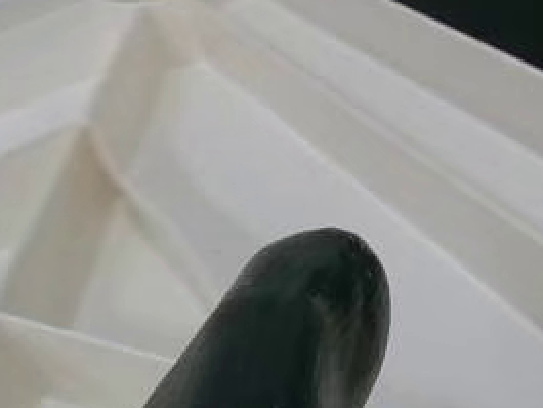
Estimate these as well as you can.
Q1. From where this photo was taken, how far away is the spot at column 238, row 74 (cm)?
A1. 33.8

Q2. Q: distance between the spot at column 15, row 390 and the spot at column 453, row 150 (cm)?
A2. 14.0

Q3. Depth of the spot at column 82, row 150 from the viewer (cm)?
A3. 27.8

